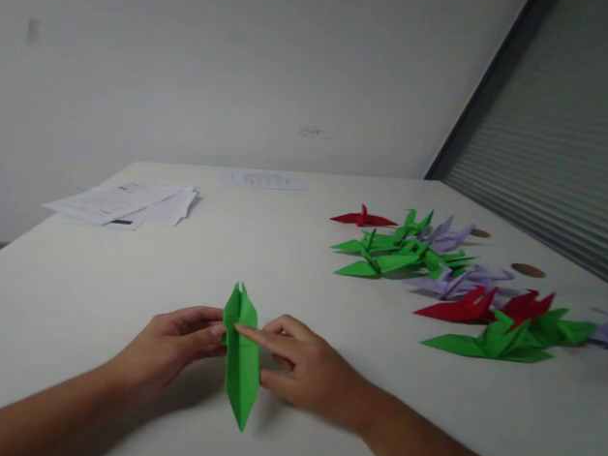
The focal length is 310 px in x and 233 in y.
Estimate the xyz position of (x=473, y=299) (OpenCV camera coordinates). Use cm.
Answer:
(24.6, 14.4, 51.4)

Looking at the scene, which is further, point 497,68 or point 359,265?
point 497,68

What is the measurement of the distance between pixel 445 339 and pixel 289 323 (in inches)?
10.65

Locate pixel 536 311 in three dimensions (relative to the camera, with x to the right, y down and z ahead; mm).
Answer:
(333, 164, 522)

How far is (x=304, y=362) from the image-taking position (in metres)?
0.288

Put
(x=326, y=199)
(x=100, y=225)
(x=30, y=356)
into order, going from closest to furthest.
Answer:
1. (x=30, y=356)
2. (x=100, y=225)
3. (x=326, y=199)

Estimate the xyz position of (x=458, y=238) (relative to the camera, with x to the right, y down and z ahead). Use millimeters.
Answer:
(328, 34, 755)

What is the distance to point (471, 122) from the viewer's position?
117.6 cm

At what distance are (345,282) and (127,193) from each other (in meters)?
0.630

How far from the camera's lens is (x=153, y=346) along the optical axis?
26.5 centimetres

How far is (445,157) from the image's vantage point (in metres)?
1.263

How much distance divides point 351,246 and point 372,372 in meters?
0.319

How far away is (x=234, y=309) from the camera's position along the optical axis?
0.341 m

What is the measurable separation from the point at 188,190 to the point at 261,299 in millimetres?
492

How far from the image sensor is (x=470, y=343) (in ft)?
1.574

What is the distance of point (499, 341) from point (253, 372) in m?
0.341

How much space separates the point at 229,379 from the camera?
0.931 ft

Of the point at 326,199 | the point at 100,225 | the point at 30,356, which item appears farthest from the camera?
the point at 326,199

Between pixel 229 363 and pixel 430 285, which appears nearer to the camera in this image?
pixel 229 363

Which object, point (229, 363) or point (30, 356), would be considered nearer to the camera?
point (229, 363)

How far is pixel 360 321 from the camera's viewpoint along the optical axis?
483mm

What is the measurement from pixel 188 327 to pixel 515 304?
19.71 inches

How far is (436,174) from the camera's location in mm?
1300
